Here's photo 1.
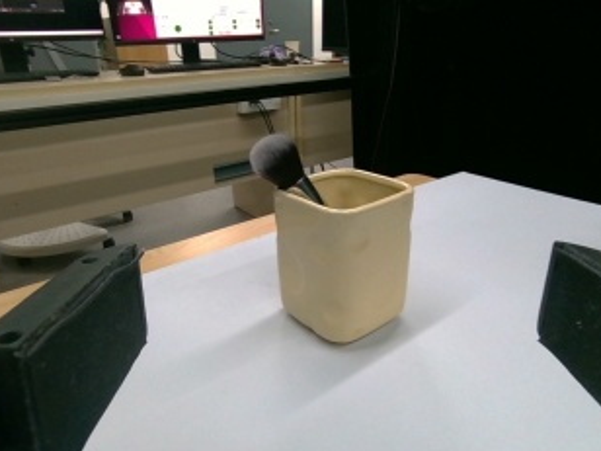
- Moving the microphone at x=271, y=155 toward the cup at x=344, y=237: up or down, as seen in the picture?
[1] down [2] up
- [1] down
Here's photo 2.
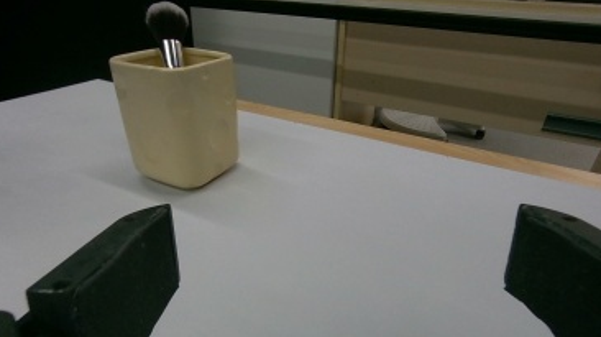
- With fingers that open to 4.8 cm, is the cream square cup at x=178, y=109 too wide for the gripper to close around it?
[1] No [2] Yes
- [2] Yes
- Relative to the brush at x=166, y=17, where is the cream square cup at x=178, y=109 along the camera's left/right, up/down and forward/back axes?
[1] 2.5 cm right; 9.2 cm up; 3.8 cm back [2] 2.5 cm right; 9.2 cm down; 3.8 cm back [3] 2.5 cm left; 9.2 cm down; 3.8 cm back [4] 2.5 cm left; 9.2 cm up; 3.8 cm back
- [2] 2.5 cm right; 9.2 cm down; 3.8 cm back
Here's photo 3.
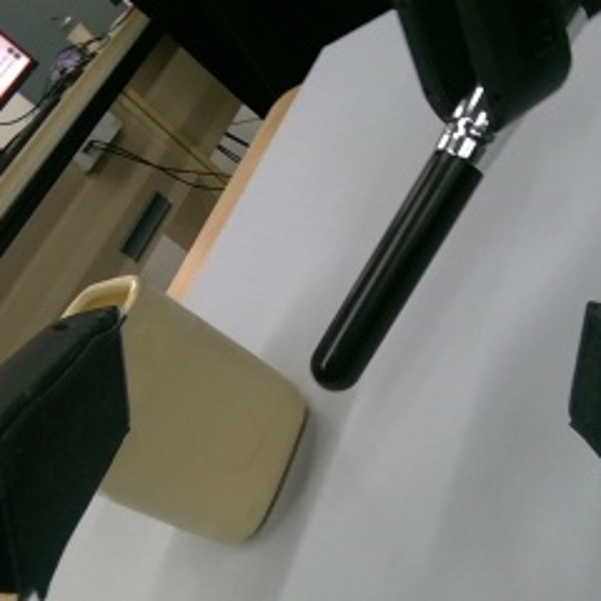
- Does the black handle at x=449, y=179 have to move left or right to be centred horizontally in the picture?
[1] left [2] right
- [1] left
